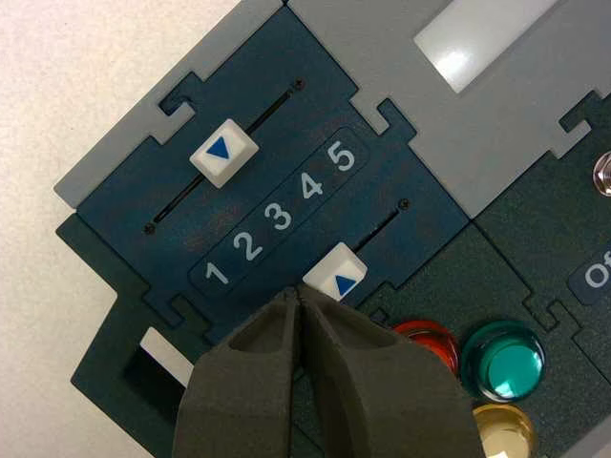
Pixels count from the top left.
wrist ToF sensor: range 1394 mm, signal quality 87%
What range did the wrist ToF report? The wrist ToF reported a range of 1394 mm.
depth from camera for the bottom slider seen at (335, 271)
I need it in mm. About 143 millimeters from the camera.
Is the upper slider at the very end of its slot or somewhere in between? It's somewhere in between, near the middle of its slot.
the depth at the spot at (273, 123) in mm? I'd say 141 millimeters.
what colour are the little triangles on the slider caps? The triangles are blue.
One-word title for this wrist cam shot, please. Sliders
